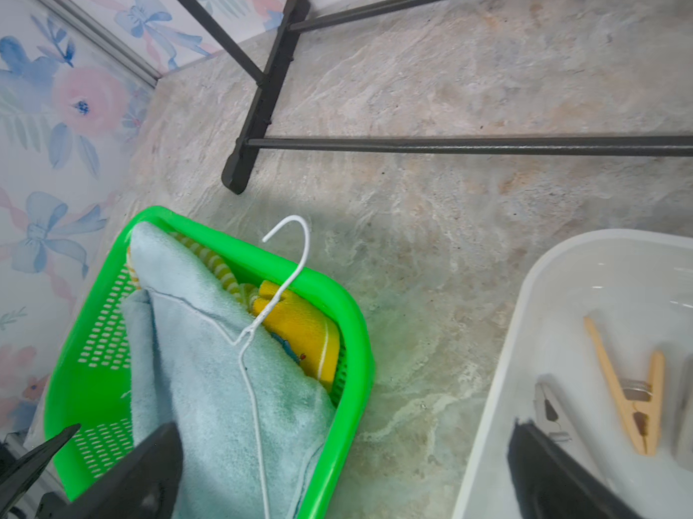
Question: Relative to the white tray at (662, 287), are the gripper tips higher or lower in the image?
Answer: lower

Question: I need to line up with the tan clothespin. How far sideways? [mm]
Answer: right: 176

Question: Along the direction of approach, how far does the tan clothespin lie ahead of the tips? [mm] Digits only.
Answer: 87

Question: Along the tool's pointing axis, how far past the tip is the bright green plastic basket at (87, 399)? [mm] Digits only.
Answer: 216

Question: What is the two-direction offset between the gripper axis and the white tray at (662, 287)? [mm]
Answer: right: 191, then down: 24

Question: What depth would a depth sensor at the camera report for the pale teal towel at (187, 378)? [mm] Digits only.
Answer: 296

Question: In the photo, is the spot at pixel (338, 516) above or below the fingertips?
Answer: below

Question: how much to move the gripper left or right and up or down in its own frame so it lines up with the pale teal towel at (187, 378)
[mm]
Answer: left: 149, then down: 138

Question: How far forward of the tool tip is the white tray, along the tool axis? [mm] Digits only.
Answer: 117

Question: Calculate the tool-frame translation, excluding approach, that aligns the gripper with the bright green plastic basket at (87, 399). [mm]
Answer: left: 316, then down: 234

